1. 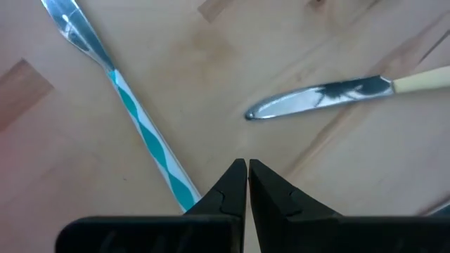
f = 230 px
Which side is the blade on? right
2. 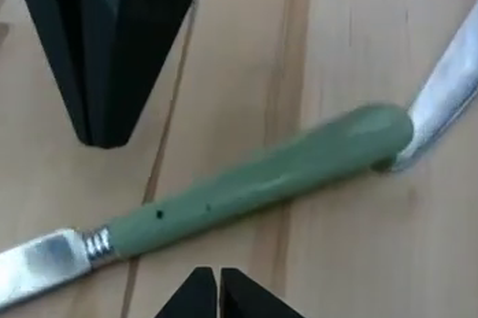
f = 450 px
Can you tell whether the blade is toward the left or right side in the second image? left
